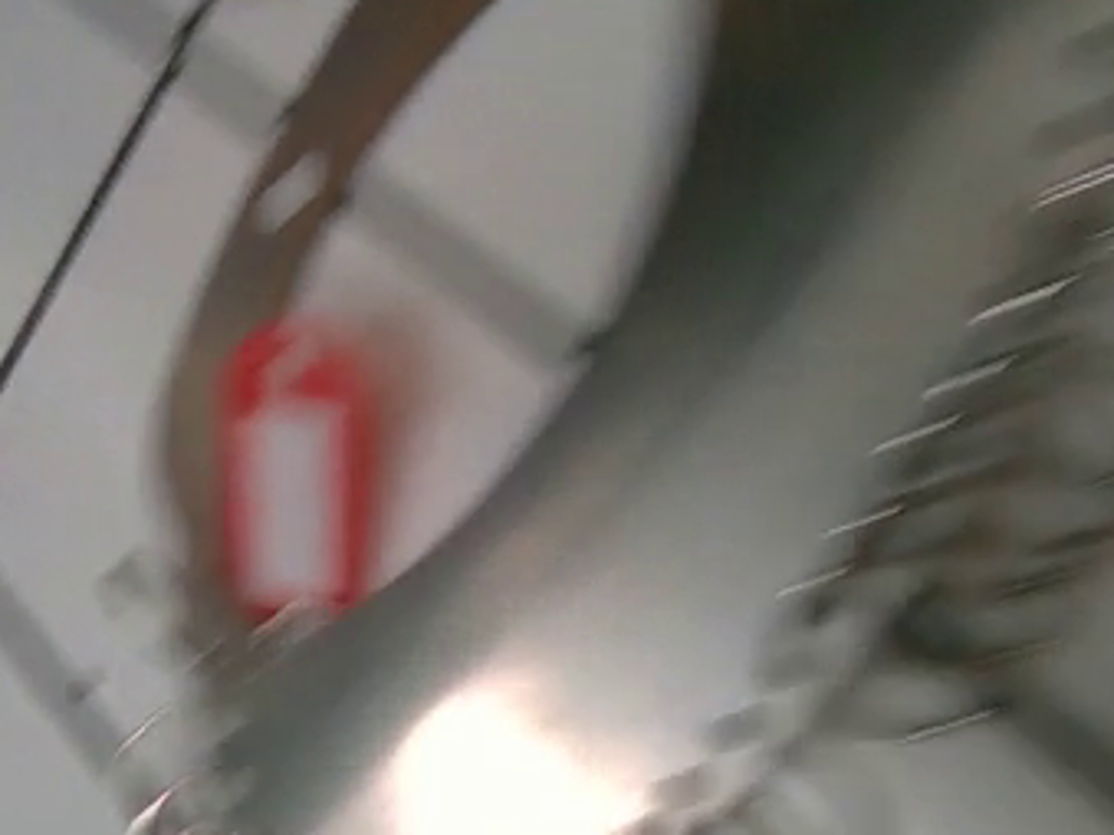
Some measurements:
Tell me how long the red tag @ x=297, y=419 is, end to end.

Around 43 millimetres

